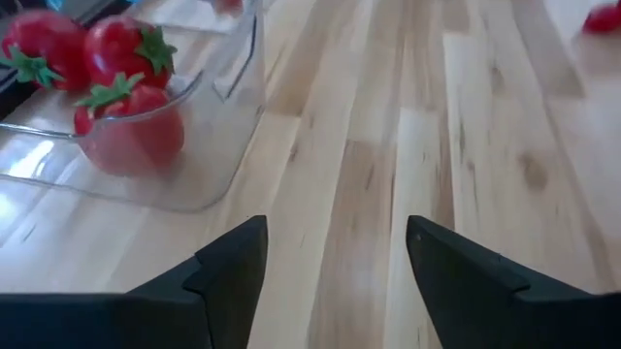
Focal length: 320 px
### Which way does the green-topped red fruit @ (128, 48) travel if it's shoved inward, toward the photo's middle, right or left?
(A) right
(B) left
(A)

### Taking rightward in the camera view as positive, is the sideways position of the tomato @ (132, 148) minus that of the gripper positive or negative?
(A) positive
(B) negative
(B)

